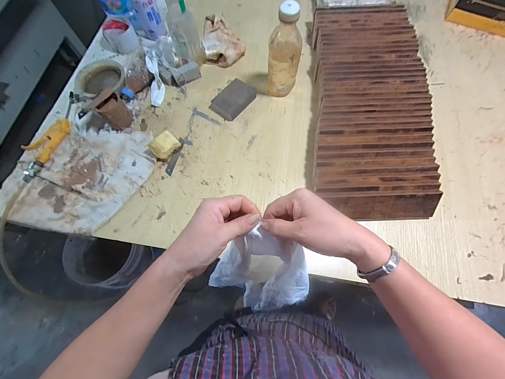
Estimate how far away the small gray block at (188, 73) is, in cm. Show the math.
Endpoints: (173, 78), (199, 67)
Real span ≈ 7.3 cm
Span in the image = √((199 − 173)² + (78 − 67)²) = 28 px
Focal length ≈ 240 px
Depth = focal length × real span / span in the image = 240 × 7.3 / 28 = 62.6 cm
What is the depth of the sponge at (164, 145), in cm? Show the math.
Endpoints: (154, 155), (174, 136)
Real span ≈ 6.3 cm
Span in the image = √((174 − 154)² + (155 − 136)²) = 28 px
Depth = focal length × real span / span in the image = 240 × 6.3 / 28 = 54.0 cm
